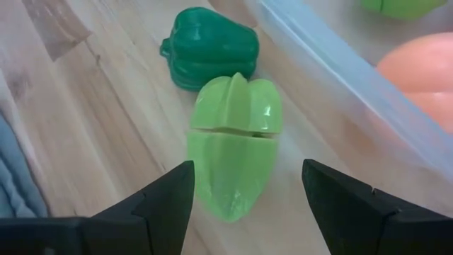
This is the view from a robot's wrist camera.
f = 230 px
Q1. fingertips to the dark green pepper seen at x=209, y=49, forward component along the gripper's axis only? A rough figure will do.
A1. Approx. 0.03 m.

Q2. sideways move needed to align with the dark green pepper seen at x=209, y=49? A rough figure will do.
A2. 0.02 m left.

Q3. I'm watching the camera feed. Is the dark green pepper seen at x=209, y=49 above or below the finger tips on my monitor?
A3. Above.

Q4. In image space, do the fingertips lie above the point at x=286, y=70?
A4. No.

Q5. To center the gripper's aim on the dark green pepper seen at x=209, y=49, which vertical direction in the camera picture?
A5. Up.

